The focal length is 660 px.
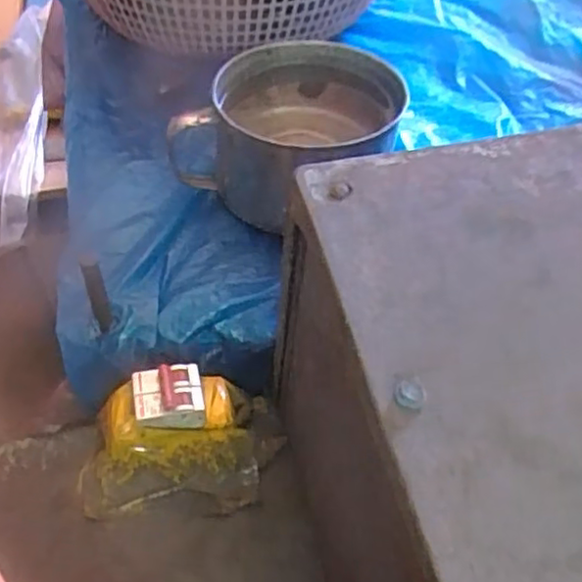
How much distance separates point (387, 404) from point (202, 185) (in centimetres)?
32.2

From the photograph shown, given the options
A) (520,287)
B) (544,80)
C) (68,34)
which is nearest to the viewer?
(520,287)

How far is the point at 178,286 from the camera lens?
47.1cm

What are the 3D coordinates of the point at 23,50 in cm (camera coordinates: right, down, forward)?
(-55.3, -49.6, 130.0)

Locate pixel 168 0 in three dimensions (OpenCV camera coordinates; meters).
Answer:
(-0.111, -0.259, 0.582)

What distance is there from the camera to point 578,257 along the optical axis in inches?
11.75

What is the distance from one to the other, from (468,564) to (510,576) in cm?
1.3

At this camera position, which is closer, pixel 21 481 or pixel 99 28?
pixel 21 481

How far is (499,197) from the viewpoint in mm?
320

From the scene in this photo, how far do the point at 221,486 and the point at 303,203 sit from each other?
9.02 inches

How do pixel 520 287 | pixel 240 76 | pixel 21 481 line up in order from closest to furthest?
pixel 520 287 → pixel 21 481 → pixel 240 76

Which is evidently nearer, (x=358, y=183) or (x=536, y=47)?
(x=358, y=183)

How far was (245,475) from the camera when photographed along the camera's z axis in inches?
17.87

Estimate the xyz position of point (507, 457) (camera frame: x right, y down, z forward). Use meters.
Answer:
(0.073, 0.058, 0.244)

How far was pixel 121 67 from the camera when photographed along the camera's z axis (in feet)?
2.179

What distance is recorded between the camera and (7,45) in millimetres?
1325

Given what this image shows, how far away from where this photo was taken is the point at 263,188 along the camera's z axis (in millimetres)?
489

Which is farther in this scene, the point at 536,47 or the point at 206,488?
the point at 536,47

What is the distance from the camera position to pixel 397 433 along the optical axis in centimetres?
24.7

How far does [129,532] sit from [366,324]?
0.257 metres

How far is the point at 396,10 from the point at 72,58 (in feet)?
1.164

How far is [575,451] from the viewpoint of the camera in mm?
245

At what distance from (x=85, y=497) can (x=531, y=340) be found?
0.313 m
